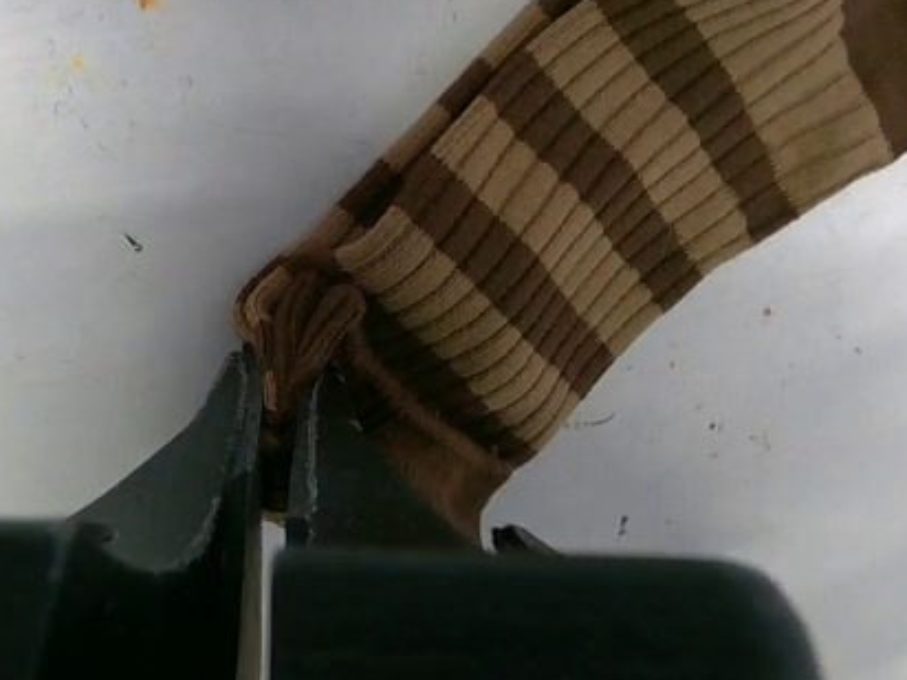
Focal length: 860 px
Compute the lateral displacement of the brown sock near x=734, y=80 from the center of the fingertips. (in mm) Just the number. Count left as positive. -82
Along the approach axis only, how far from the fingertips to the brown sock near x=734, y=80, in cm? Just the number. 5.0
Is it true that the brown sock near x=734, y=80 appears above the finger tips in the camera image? yes
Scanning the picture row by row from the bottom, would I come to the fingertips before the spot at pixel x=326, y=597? no
